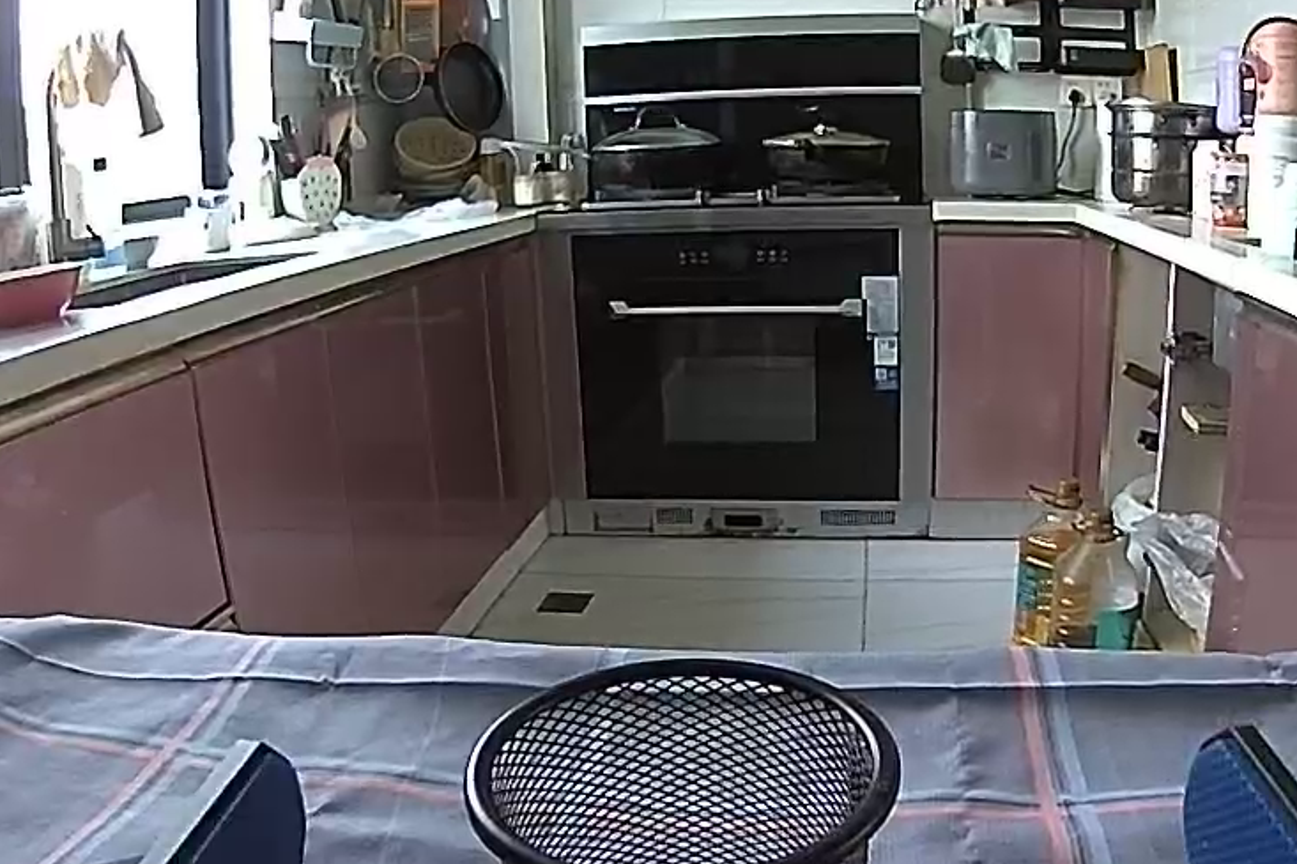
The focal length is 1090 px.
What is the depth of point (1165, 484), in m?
1.725
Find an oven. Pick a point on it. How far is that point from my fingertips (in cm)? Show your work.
Where the fingertips would meet: at (746, 749), depth ≈ 12.9 cm
Oven: at (745, 346), depth ≈ 245.9 cm
Forward = object depth - fingertip depth = 245.9 - 12.9 = 233.0 cm
Right of the fingertips ≈ 1.7 cm
Down from the fingertips ≈ -27.0 cm
Straight-line distance = √(forward² + right² + down²) = √(233.0² + 1.7² + (-27.0)²) = 234.6 cm
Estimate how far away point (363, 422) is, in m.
1.626
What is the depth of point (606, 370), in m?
2.511
